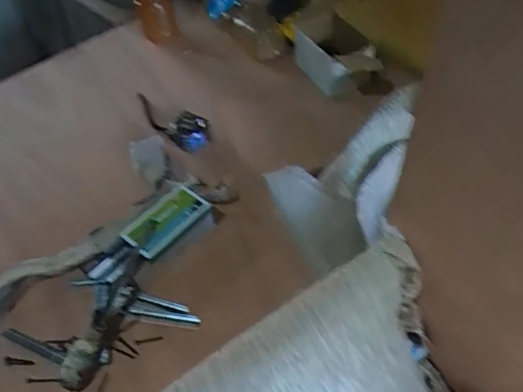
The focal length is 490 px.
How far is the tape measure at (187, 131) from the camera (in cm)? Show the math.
Edges: (187, 110), (187, 152)
True size ≈ 7.3 cm
Size in pixels = 152 − 110 = 42 px
Distance from the camera = focal length × true size / size in pixels = 490 × 7.3 / 42 = 85.2 cm
